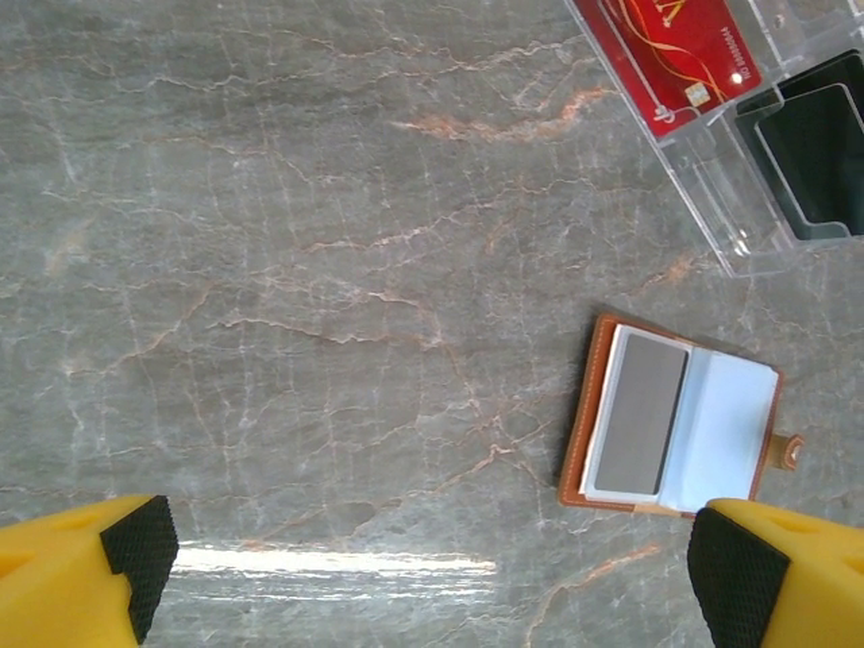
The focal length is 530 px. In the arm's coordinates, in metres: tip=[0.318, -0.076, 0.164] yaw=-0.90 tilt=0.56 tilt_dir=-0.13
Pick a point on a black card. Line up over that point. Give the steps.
Black card: at (810, 142)
Going straight down, the gripper lands at: (293, 382)
Gap right in the image ≈ 0.252 m
Gap up in the image ≈ 0.112 m
Image right, in the arm's axes = (cos(yaw), sin(yaw)) = (cos(-0.90), sin(-0.90)) = (0.622, -0.783)
Image up, in the arm's axes = (-sin(yaw), cos(yaw)) = (0.783, 0.622)
Move = gap right × image right + gap up × image up = 0.252 × (0.622, -0.783) + 0.112 × (0.783, 0.622) = (0.244, -0.128) m
Target = tip + move = (0.318, -0.076) + (0.244, -0.128) = (0.562, -0.204) m
Distance to move = √(0.244² + (-0.128)²) = 0.276 m
Lined up to begin with (within 0.02 m)? 0.276 ≥ 0.02, so no
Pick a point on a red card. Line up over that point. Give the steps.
Red card: at (675, 47)
Going straight down, the gripper lands at: (293, 382)
Gap right in the image ≈ 0.187 m
Gap up in the image ≈ 0.158 m
Image right, in the arm's axes = (cos(yaw), sin(yaw)) = (cos(-0.90), sin(-0.90)) = (0.622, -0.783)
Image up, in the arm's axes = (-sin(yaw), cos(yaw)) = (0.783, 0.622)
Move = gap right × image right + gap up × image up = 0.187 × (0.622, -0.783) + 0.158 × (0.783, 0.622) = (0.240, -0.048) m
Target = tip + move = (0.318, -0.076) + (0.240, -0.048) = (0.558, -0.124) m
Distance to move = √(0.240² + (-0.048)²) = 0.245 m
Lined up to begin with (within 0.02 m)? 0.245 ≥ 0.02, so no
